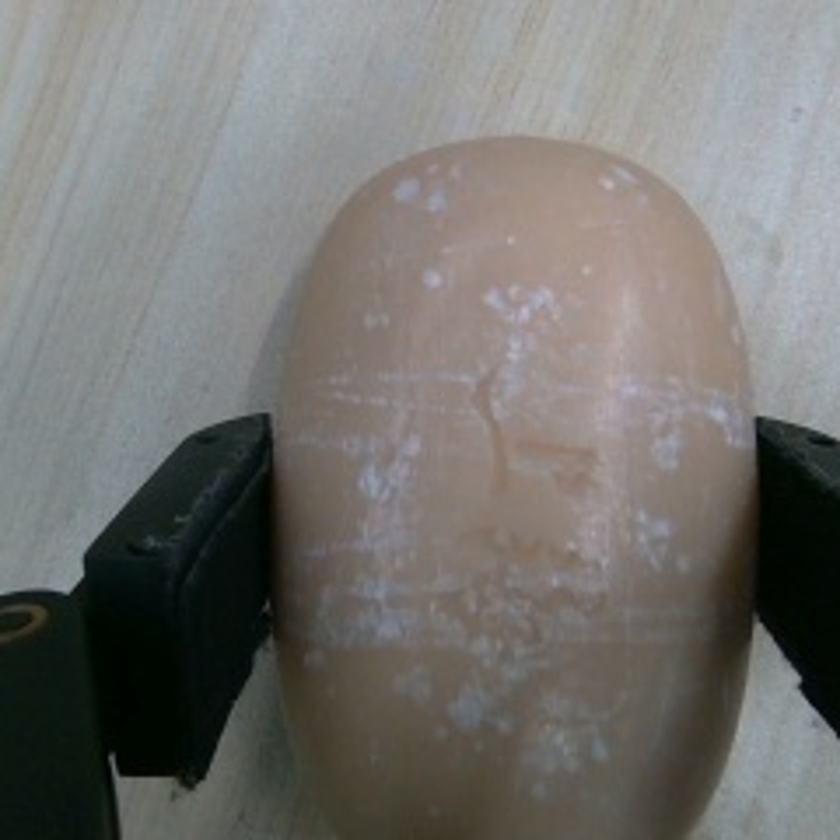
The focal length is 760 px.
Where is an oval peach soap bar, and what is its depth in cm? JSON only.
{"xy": [516, 456], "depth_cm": 7.2}
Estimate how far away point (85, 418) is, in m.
0.110
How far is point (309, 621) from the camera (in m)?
0.076
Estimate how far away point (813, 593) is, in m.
0.080
